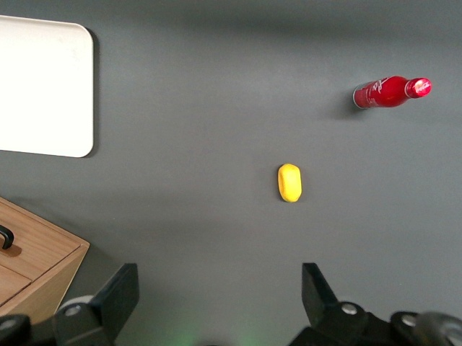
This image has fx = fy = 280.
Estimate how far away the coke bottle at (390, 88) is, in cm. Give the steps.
Real size ≈ 4.9 cm
Edge pixels: (388, 77), (395, 106)
Apparent size = sqrt((395 - 388)^2 + (106 - 77)^2) = 30 px
Distance from the camera = focal length * real size / apparent size = 280 * 4.9 / 30 = 45.7 cm
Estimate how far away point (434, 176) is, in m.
0.60
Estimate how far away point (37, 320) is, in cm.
55.7
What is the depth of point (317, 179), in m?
0.60
